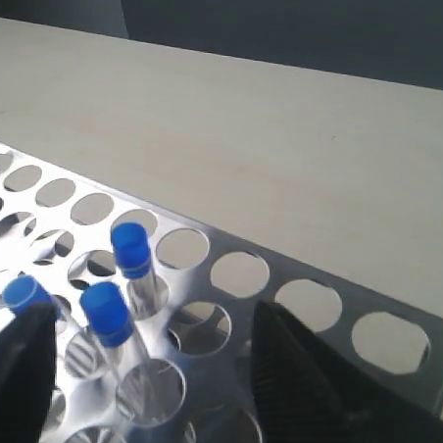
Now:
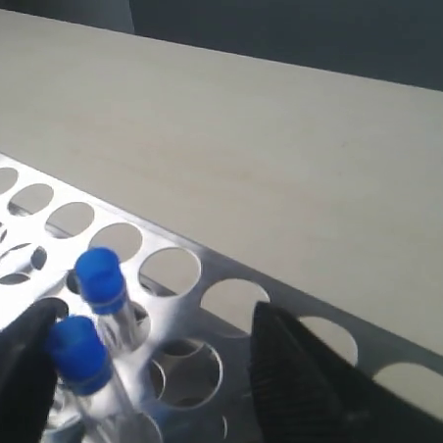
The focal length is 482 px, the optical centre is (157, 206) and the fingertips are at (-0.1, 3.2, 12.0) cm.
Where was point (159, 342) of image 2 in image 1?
[177, 305]
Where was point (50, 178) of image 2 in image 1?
[71, 173]
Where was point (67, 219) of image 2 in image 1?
[88, 208]
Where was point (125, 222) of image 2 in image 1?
[141, 209]
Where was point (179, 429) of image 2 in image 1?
[196, 376]
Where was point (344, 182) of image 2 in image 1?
[334, 174]
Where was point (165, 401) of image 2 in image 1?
[184, 352]
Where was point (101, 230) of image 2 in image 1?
[120, 216]
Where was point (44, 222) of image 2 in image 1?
[69, 211]
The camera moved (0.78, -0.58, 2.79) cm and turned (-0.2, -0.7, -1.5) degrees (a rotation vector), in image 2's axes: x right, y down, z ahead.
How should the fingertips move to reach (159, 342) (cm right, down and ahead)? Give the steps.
In image 1: (177, 305)
Lens distortion: small
Without the rotation = (177, 305) rotated by (0.2, 0.7, 1.5) degrees = (180, 304)
Disparity in y = 304 - 342 = -38 px
Pixels from centre = 304 - 206 = 98 px
Depth = (focal length * move down - pixels from centre * move ahead) / disparity = (482 * (-0.58) - 98 * 2.79) / (-38) = (-279.56 - 273.42) / (-38) = -552.98 / (-38) = 14.6 cm
Right of the camera = (x - centre x) * depth / focal length = (159 - 157) * 14.6 / 482 = 0.1 cm
Down from the camera = (y - centre y) * depth / focal length = (342 - 206) * 14.6 / 482 = 4.1 cm
Offset = (right, down, depth) - fingertips = (0.1, 4.1, 14.6) - (-0.1, 3.2, 12.0) = (0.2, 0.9, 2.6) cm
Between the fingers? no
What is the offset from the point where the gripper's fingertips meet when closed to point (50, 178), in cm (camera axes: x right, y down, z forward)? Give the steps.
In image 1: (71, 173)
Lens distortion: small
Without the rotation = (71, 173) rotated by (0.2, 0.7, 1.5) degrees = (78, 169)
Disparity in x = 78 - 50 = 28 px
Pixels from centre = 78 - 157 = -79 px
Depth = (focal length * move right - pixels from centre * move ahead) / disparity = (482 * 0.78 - (-79) * 2.79) / 28 = (375.96 - (-220.41)) / 28 = 596.37 / 28 = 21.3 cm
Right of the camera = (x - centre x) * depth / focal length = (50 - 157) * 21.3 / 482 = -4.7 cm
Down from the camera = (y - centre y) * depth / focal length = (178 - 206) * 21.3 / 482 = -1.2 cm
Offset = (right, down, depth) - fingertips = (-4.7, -1.2, 21.3) - (-0.1, 3.2, 12.0) = (-4.6, -4.4, 9.3) cm
Between the fingers? no
